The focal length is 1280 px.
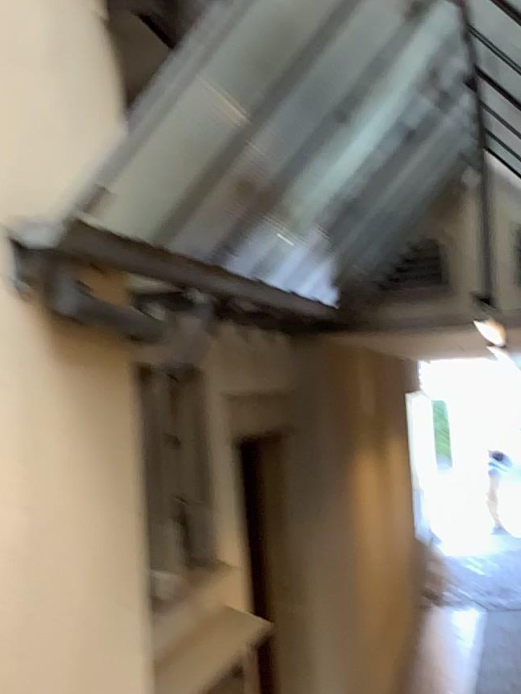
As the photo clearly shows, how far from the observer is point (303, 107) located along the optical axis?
11.2 ft

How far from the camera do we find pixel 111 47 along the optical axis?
331 cm

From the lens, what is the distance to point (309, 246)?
4393 mm

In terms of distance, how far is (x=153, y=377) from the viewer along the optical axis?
4.60 meters

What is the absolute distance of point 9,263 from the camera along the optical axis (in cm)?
266

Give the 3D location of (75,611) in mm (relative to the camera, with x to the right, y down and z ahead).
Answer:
(-419, 599, 2870)

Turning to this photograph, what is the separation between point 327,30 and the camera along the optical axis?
3188 mm

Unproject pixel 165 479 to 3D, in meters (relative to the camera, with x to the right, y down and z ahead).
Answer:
(-0.34, 0.48, 4.60)

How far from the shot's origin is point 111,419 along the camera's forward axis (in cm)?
321

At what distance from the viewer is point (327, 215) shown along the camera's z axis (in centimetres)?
425

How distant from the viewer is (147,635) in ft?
11.1
